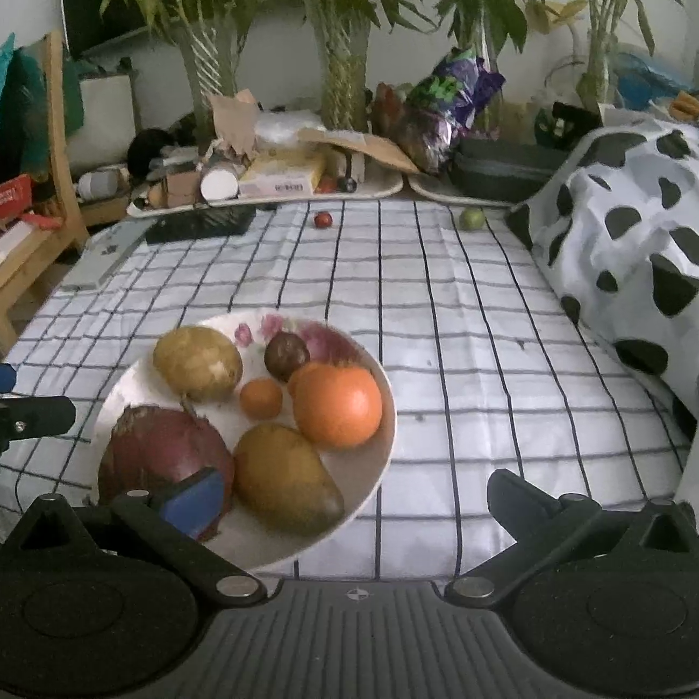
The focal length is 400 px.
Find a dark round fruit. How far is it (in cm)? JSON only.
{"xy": [287, 355], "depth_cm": 27.6}
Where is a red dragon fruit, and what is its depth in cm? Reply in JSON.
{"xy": [163, 457], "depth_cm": 16.4}
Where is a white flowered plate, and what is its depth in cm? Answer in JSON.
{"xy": [362, 473], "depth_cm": 21.6}
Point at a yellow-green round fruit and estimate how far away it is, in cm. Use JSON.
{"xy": [198, 363], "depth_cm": 24.2}
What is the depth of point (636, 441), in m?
0.25
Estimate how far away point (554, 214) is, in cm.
39.9
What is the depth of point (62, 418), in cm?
14.6
